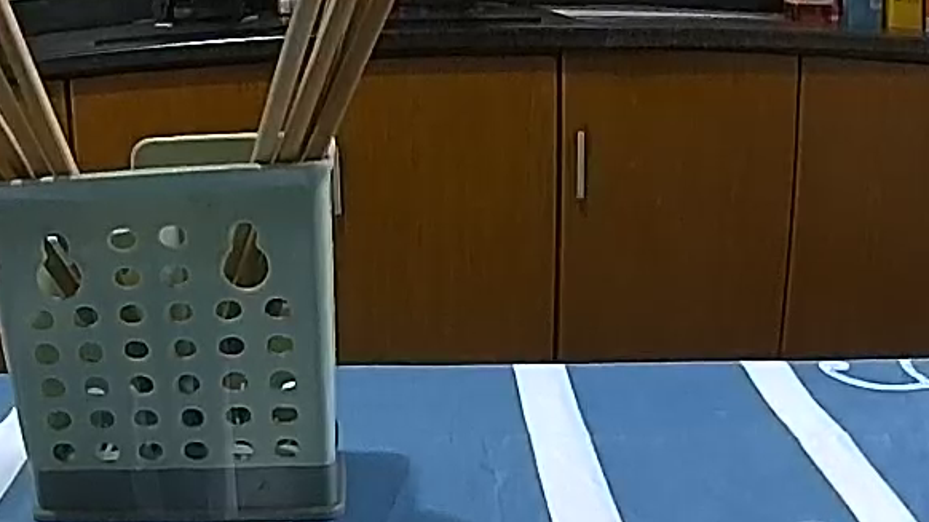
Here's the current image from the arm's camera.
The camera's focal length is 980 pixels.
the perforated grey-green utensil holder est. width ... 12.8 cm
